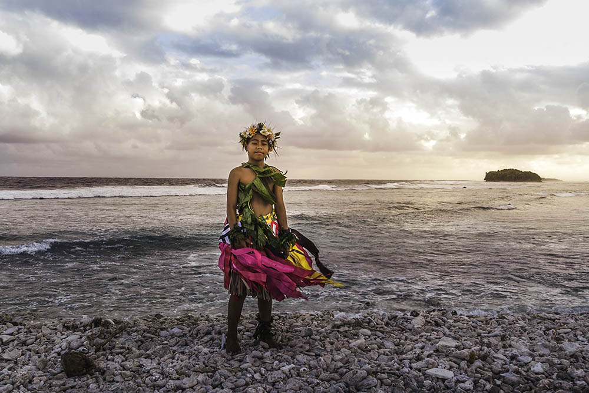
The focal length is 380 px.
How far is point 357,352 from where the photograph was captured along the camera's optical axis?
13.1ft

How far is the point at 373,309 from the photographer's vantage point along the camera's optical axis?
5777 mm

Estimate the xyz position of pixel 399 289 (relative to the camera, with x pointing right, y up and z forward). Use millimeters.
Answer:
(1900, -1682, 6891)

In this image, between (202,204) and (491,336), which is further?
(202,204)

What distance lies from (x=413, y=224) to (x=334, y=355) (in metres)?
14.0

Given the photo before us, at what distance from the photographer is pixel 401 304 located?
6047 mm

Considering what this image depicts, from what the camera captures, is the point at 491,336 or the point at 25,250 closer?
the point at 491,336

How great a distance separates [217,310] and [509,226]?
47.7ft

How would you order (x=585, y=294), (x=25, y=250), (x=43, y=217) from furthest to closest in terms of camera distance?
(x=43, y=217)
(x=25, y=250)
(x=585, y=294)

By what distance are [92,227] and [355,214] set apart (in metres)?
12.5

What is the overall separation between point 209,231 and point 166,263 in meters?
4.72

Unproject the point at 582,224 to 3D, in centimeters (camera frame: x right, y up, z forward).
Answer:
(1236, -119, 1638)

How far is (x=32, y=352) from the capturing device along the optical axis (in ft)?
13.1

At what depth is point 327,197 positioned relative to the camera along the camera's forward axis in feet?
117

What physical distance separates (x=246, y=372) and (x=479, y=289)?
511cm

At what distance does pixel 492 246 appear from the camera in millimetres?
11406

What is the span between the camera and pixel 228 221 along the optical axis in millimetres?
3924

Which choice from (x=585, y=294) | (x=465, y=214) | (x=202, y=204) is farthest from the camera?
(x=202, y=204)

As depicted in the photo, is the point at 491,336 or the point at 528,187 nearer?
the point at 491,336

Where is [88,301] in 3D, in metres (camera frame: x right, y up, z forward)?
(-3.31, -1.68, 6.12)

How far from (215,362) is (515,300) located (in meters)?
5.10

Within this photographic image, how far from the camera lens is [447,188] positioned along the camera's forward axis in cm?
6244

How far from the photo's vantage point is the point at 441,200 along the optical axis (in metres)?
33.0
